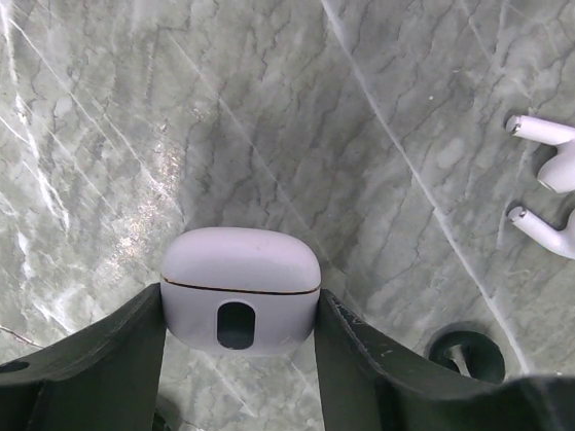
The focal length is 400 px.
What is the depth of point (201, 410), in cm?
17.7
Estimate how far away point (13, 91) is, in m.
0.128
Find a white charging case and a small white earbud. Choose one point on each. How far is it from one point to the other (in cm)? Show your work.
White charging case: at (242, 287), depth ~ 12.4 cm
Small white earbud: at (566, 172), depth ~ 12.0 cm
Gap in the image plane ~ 10.4 cm
Depth gap = 12.4 - 12.0 = 0.4 cm
Straight-line distance = sqrt(gap in the image plane**2 + depth gap**2) = sqrt(10.4**2 + 0.4**2) = 10.4 cm
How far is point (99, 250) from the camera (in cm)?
14.9
